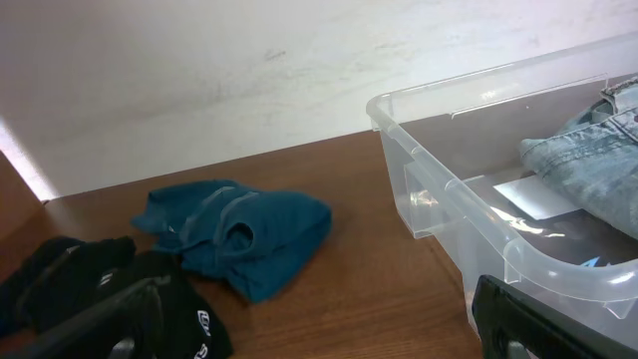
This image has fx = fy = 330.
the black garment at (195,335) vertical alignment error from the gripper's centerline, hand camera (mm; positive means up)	-151
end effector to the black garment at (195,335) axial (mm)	104
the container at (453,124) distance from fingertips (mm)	328
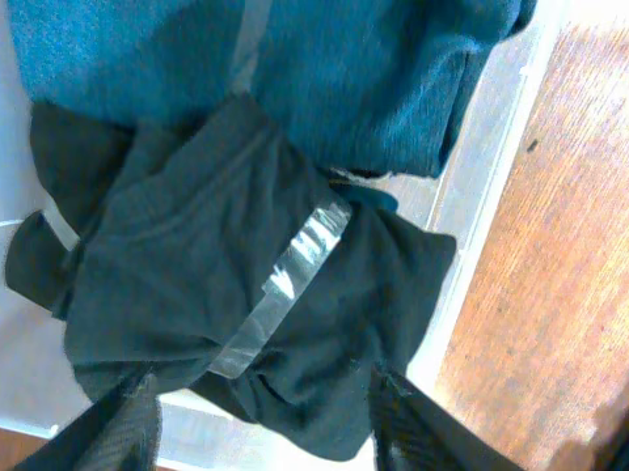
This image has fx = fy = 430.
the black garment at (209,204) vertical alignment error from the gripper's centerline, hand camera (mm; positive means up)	4
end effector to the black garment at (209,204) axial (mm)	100
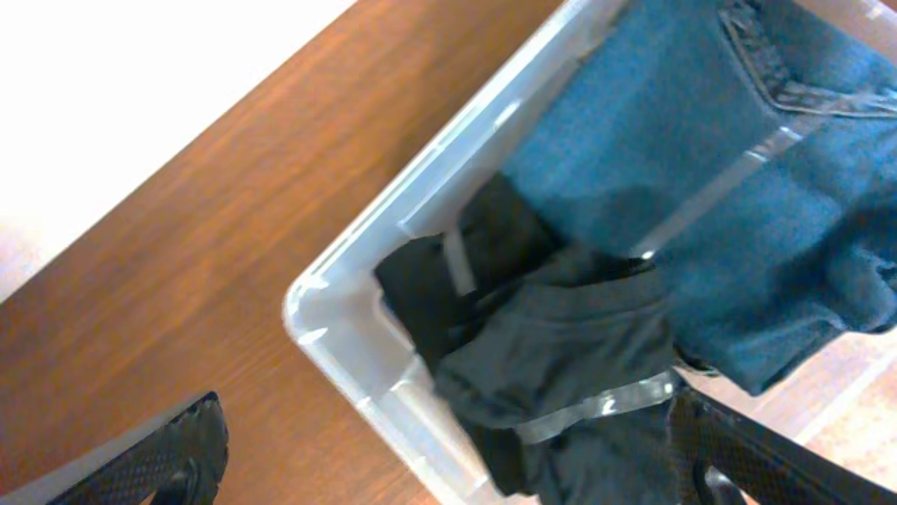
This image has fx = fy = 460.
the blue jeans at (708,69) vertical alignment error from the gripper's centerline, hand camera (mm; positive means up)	52
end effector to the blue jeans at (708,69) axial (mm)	225
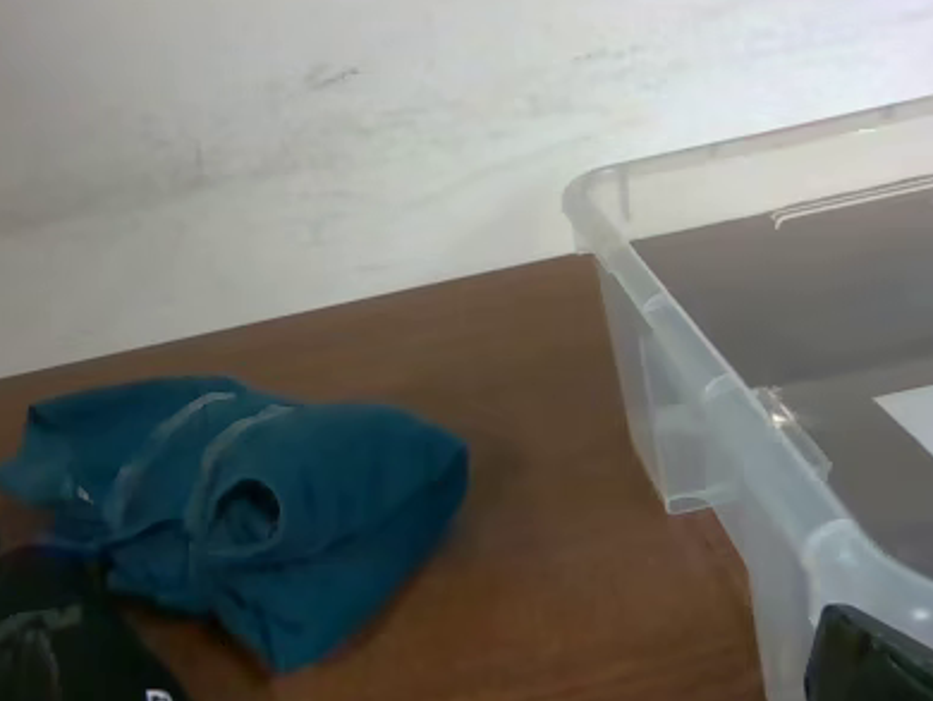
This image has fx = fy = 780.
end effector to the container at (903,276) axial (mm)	296
